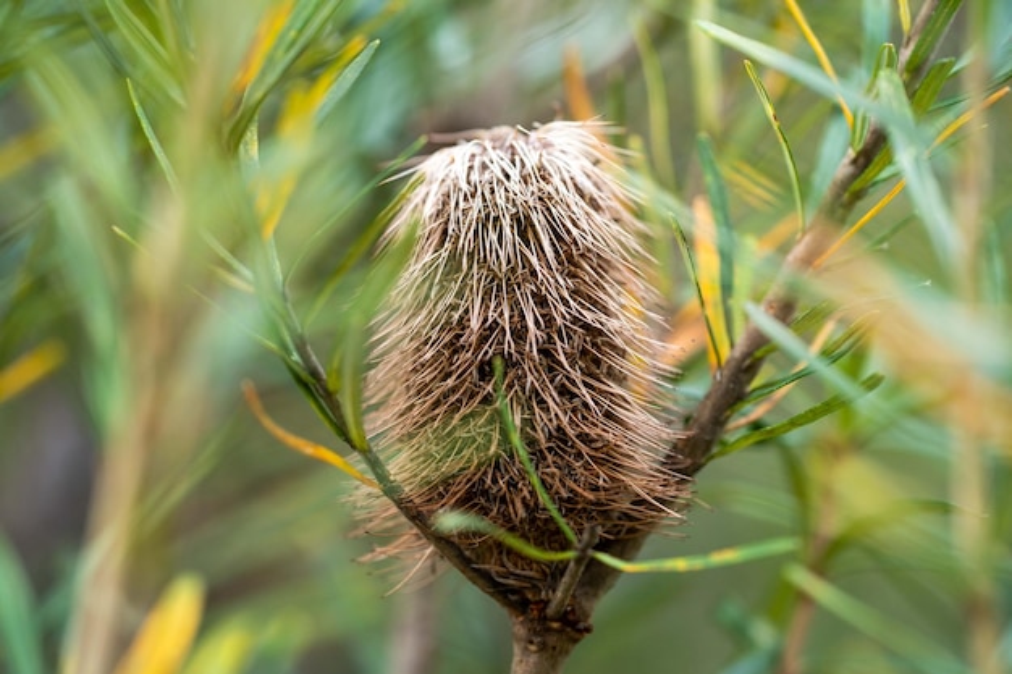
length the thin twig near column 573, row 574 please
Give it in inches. roughly 0.8 inches
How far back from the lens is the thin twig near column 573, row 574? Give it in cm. roughly 34.2 centimetres
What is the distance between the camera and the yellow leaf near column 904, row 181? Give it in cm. roughly 34.7 centimetres
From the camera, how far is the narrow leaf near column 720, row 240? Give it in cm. roughly 36.2 centimetres
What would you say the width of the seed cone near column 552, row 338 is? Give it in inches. roughly 2.4 inches
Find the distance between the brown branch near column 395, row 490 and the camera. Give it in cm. roughly 34.0 centimetres
